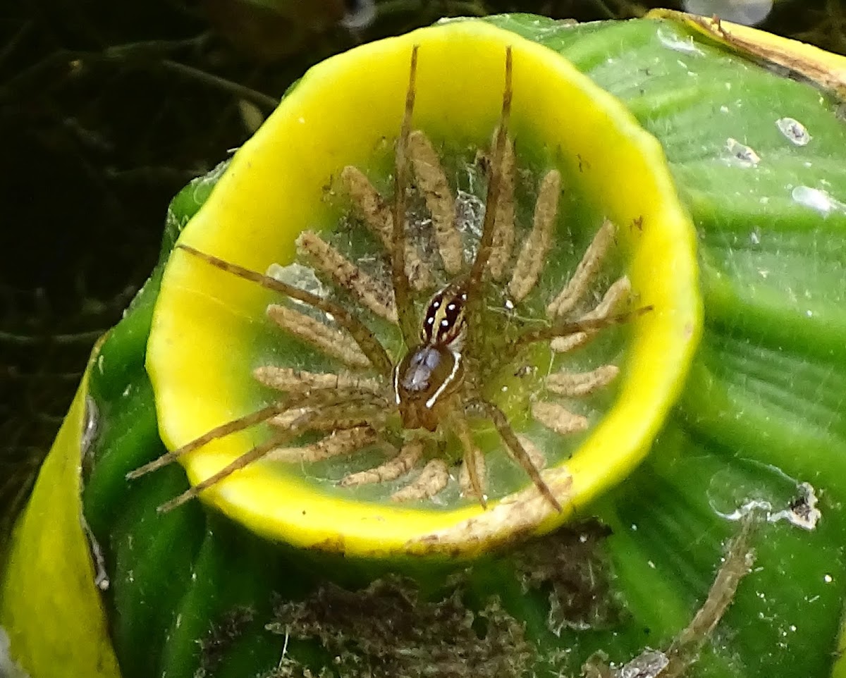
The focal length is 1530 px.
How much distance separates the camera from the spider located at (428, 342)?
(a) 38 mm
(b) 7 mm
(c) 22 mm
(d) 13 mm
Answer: (a)
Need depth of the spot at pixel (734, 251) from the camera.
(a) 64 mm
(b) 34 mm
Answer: (b)
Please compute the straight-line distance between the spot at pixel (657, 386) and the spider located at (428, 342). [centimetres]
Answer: 0.8 cm.
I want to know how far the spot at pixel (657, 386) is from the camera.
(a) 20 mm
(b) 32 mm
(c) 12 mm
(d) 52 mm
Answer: (b)
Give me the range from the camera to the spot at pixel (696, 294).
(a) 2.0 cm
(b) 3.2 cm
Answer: (b)
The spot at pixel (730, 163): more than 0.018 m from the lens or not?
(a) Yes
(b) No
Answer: (a)
